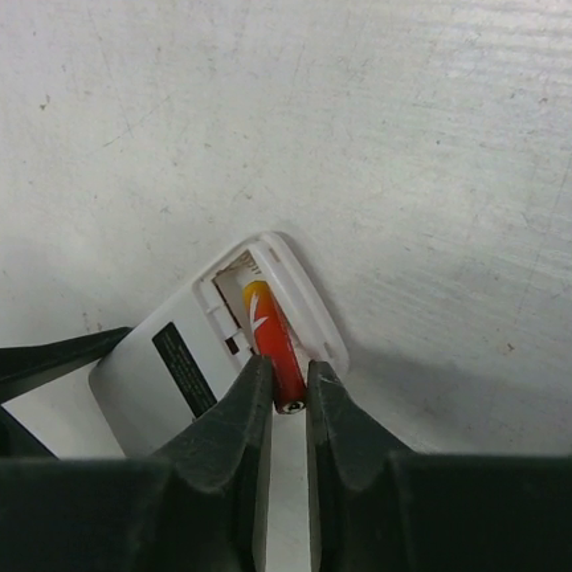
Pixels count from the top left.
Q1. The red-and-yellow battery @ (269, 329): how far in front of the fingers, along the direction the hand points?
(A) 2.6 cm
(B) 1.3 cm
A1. B

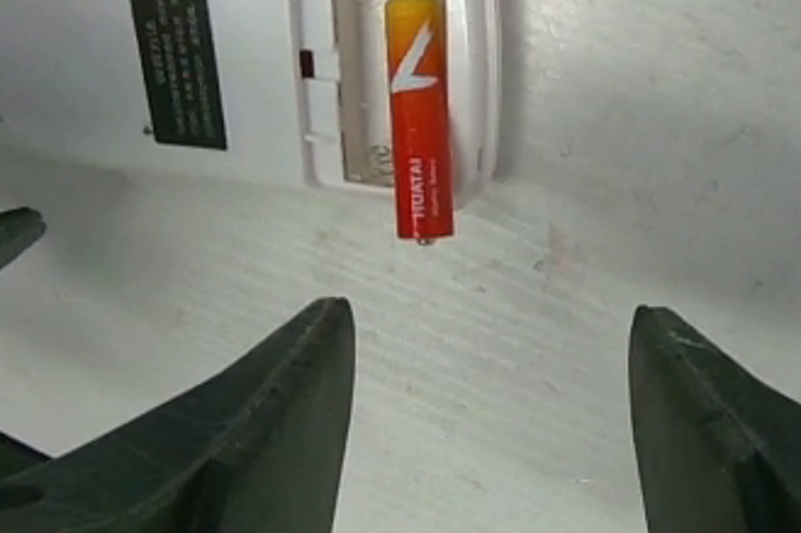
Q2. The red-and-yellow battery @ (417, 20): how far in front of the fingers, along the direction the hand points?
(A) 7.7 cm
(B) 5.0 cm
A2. B

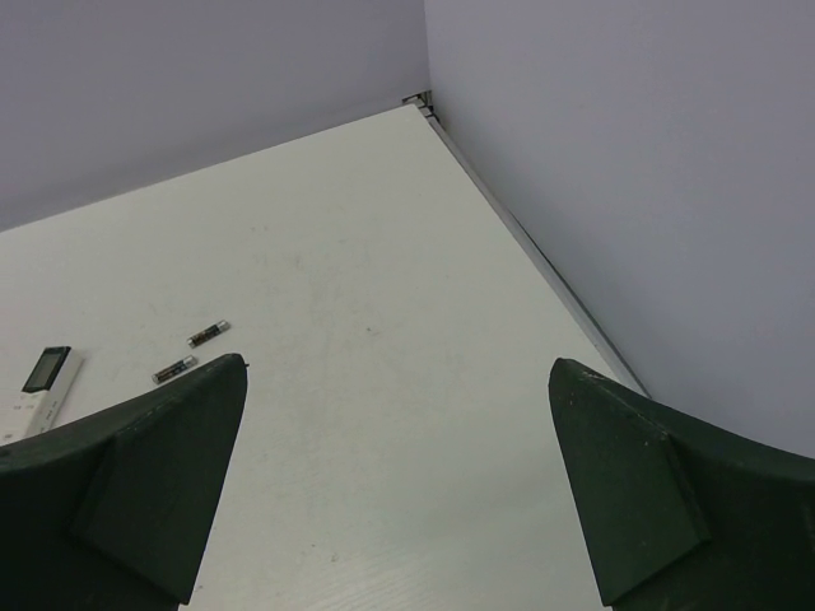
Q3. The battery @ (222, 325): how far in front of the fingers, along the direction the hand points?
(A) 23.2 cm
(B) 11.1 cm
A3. A

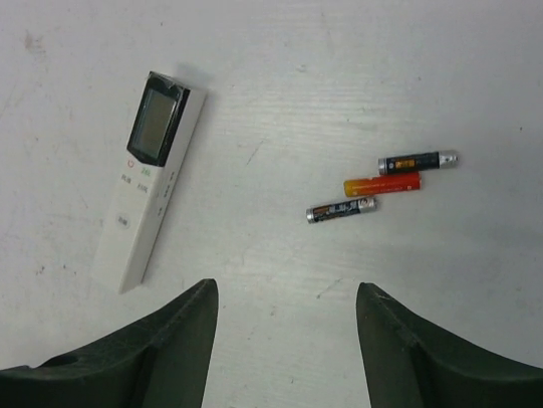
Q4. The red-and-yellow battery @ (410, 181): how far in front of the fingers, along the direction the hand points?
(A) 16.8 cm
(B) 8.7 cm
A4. B

